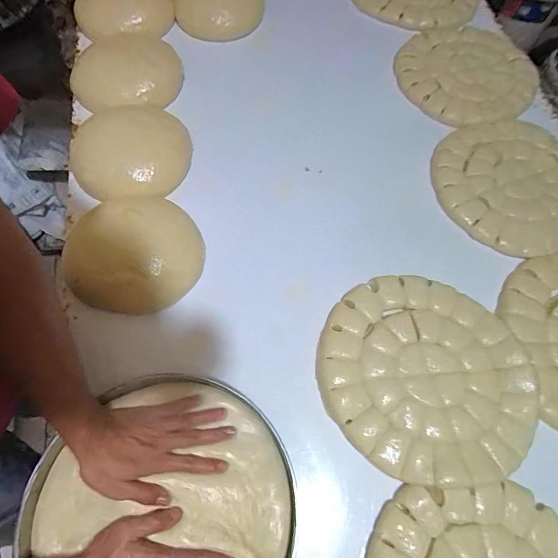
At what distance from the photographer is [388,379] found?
54.1cm

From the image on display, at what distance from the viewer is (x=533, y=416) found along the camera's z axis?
0.529 metres

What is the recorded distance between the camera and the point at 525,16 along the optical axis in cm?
125.3

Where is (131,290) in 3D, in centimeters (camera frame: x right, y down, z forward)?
(-22.1, 1.8, 56.5)

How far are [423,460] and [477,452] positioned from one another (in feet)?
0.244

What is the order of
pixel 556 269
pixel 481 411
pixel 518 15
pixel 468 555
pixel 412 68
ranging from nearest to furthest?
pixel 468 555
pixel 481 411
pixel 556 269
pixel 412 68
pixel 518 15

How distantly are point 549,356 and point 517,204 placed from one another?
26.0cm

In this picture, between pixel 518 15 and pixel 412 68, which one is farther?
pixel 518 15

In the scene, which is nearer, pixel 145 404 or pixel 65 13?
pixel 145 404

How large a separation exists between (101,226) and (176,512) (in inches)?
16.47

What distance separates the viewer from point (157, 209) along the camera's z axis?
2.033ft

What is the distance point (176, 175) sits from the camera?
0.672 metres

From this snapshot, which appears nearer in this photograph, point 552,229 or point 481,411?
point 481,411

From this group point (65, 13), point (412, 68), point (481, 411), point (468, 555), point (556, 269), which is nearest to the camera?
point (468, 555)

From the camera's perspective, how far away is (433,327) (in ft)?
1.894

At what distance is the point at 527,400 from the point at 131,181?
697 mm

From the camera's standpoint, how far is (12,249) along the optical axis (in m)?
0.302

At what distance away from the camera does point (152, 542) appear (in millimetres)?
441

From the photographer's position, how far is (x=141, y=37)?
76.6cm

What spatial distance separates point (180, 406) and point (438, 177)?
58.2 cm

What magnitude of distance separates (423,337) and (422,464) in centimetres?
17.5

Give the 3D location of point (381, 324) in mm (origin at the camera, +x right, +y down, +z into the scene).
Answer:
(157, 69, 578)

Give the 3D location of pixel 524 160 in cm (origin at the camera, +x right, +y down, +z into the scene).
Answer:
(45.8, -22.1, 70.5)
